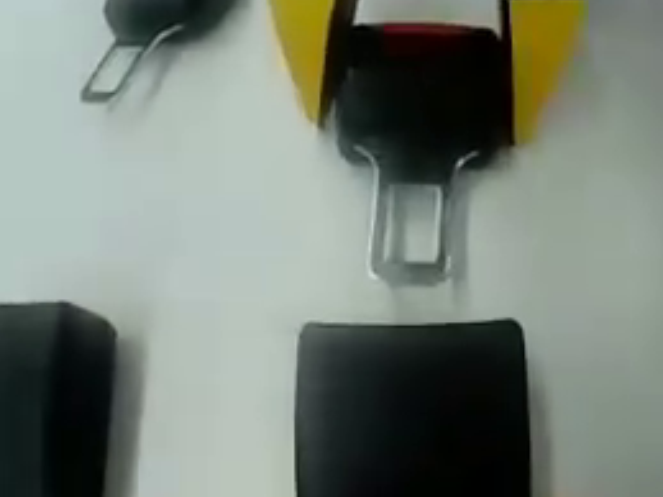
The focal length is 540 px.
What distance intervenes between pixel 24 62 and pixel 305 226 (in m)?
0.17

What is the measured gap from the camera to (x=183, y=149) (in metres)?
0.18

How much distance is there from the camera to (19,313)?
5.09 inches

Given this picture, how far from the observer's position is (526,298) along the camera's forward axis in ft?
0.46

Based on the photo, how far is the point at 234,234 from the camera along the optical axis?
161 mm

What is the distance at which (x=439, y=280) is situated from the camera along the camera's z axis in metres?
0.14

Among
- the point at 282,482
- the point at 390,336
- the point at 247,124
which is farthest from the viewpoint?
the point at 247,124

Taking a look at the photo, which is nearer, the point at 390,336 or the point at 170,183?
the point at 390,336

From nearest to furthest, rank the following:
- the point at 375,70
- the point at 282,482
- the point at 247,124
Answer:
the point at 282,482
the point at 375,70
the point at 247,124

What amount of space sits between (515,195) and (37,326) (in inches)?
5.53

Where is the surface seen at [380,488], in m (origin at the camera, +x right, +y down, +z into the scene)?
(0.008, 0.045, 0.094)

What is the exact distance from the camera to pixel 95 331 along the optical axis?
0.14m

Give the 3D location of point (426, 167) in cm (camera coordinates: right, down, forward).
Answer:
(2.6, -2.3, 15.0)

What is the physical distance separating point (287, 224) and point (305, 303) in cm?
2.6

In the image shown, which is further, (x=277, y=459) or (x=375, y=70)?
(x=375, y=70)

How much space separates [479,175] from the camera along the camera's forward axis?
160 mm

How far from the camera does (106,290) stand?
6.22 inches

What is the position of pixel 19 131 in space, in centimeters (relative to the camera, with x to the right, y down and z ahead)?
(-13.2, -4.8, 19.7)

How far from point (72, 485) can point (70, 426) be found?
15 millimetres

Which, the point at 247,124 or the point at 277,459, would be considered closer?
the point at 277,459

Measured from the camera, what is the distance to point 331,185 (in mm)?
164

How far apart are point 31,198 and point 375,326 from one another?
0.474 ft

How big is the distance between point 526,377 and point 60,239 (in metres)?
0.15
